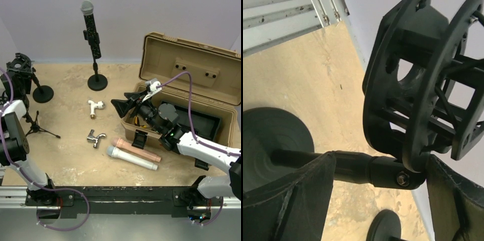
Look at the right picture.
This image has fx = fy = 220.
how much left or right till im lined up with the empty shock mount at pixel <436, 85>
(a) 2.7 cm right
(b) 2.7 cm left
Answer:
(a) 2.7 cm right
